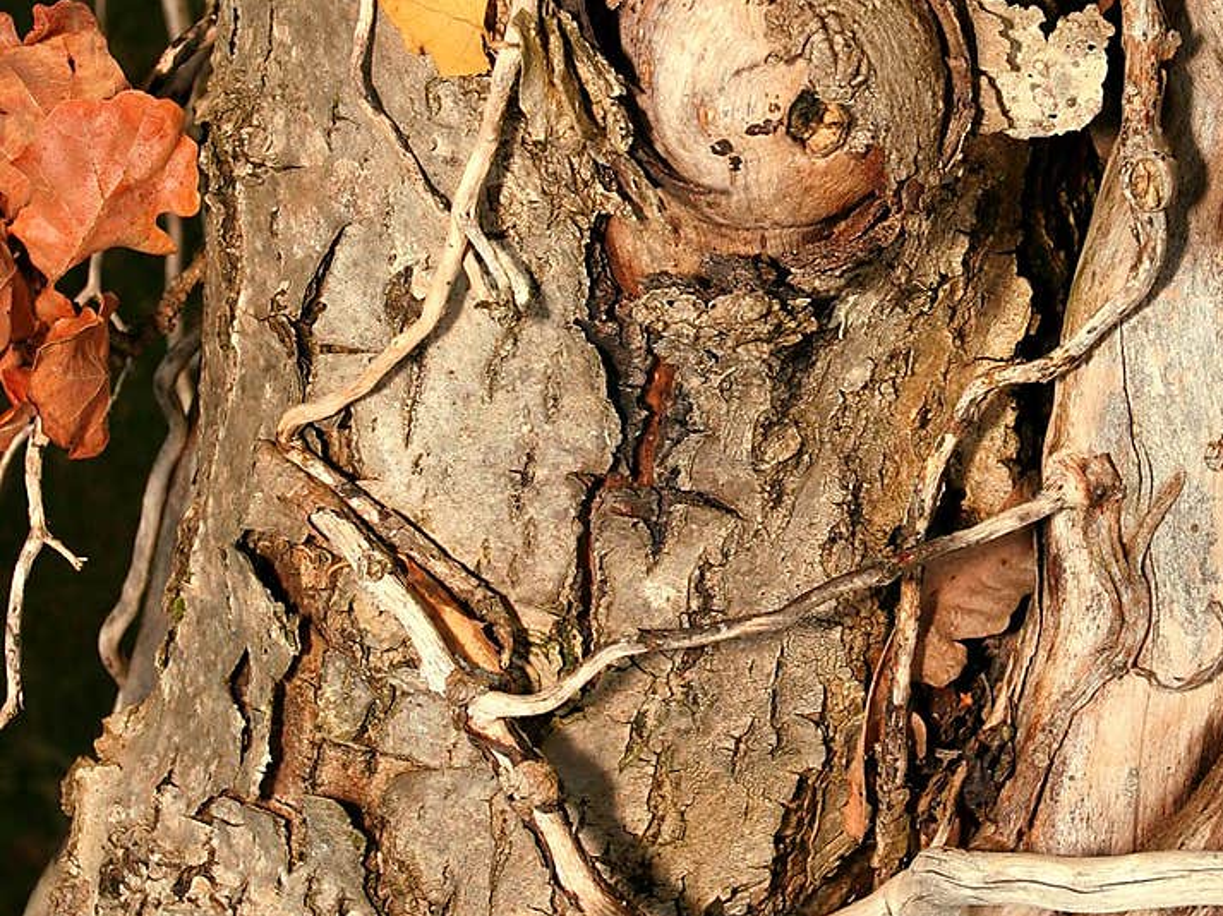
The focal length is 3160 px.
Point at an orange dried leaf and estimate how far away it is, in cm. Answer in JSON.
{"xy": [74, 383], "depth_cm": 86.0}
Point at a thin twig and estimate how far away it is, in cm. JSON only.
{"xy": [506, 38], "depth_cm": 75.6}
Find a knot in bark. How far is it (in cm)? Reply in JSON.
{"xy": [786, 66], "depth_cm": 72.4}
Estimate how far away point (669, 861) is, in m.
0.823
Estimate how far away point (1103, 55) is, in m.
0.771
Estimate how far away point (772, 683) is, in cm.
82.3
